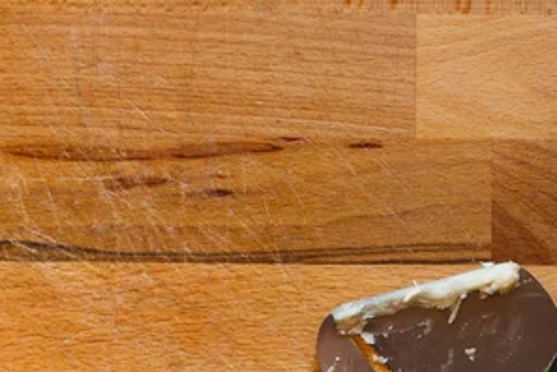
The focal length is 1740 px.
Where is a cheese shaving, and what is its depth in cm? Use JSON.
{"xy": [428, 295], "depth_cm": 61.2}
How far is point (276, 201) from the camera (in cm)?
62.2
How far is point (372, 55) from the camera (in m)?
0.62
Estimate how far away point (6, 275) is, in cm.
62.0
